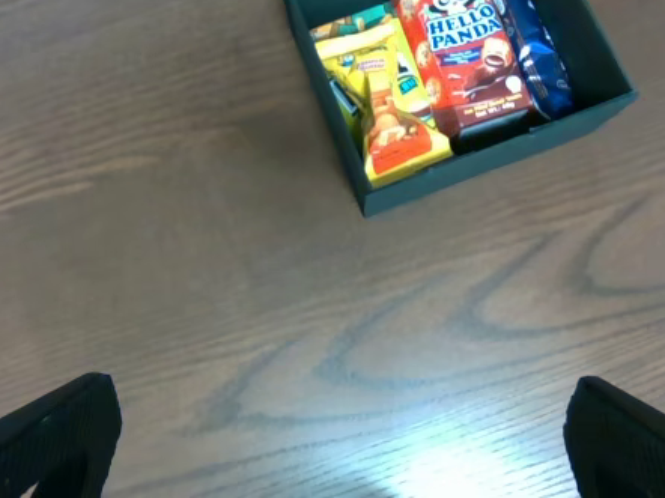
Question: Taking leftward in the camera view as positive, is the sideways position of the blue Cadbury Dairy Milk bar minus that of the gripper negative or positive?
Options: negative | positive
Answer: negative

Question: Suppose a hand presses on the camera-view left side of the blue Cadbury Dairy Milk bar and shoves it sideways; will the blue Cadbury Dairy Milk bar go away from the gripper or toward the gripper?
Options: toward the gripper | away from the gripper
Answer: away from the gripper

